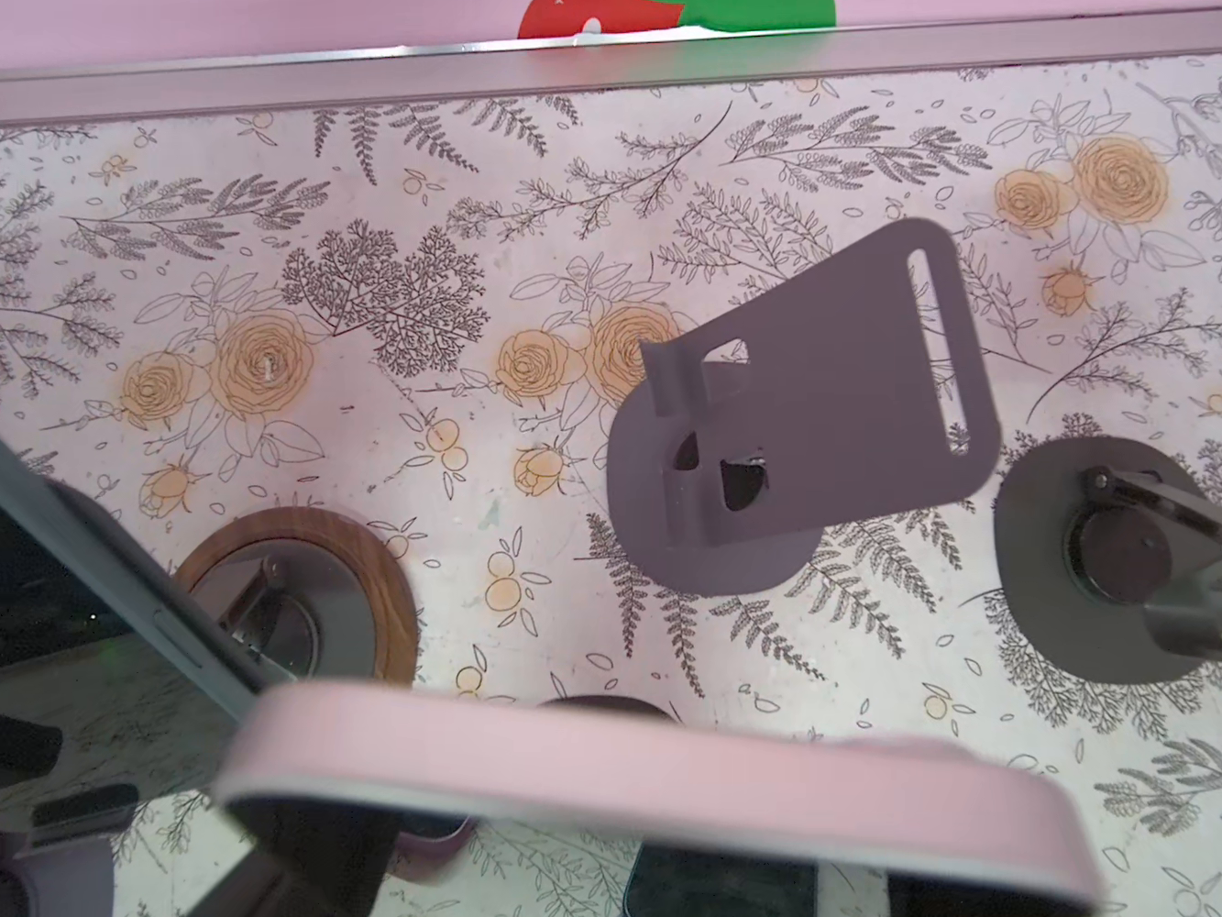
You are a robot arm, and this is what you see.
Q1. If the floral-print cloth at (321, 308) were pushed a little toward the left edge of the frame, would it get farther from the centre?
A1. yes

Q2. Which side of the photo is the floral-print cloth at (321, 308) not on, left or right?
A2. right

